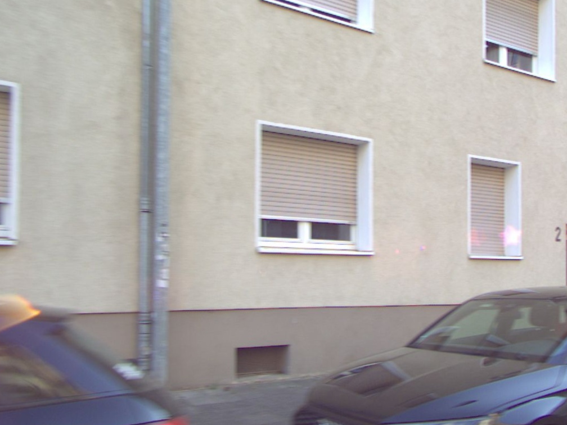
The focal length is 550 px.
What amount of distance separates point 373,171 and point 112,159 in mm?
3588

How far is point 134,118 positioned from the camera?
6382mm

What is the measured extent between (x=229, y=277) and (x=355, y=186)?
97.3 inches

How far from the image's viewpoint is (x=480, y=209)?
934cm

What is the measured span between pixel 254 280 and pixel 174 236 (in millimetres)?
1135

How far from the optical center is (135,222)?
6.30 metres

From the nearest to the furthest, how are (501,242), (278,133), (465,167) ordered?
1. (278,133)
2. (465,167)
3. (501,242)

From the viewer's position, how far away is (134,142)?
20.9 feet

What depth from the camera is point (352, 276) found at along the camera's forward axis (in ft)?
24.9

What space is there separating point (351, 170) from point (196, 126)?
8.21 ft

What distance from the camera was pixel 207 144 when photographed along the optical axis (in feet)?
22.2

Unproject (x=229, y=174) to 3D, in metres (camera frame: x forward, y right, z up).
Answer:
(6.86, -0.65, 0.44)

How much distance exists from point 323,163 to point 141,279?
311 cm

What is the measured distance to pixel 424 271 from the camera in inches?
325

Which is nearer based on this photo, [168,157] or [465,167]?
[168,157]

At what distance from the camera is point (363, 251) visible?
7.85 meters

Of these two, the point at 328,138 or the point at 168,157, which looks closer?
the point at 168,157

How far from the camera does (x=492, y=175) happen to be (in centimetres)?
958

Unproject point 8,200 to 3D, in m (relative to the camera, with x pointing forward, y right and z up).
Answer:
(5.76, -2.76, 0.10)

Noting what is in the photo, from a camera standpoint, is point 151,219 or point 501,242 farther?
point 501,242

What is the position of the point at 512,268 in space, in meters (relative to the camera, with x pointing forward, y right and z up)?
(9.17, 3.90, -0.91)

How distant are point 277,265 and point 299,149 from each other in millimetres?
1655

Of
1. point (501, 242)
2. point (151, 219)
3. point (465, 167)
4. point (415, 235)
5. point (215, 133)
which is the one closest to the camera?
point (151, 219)
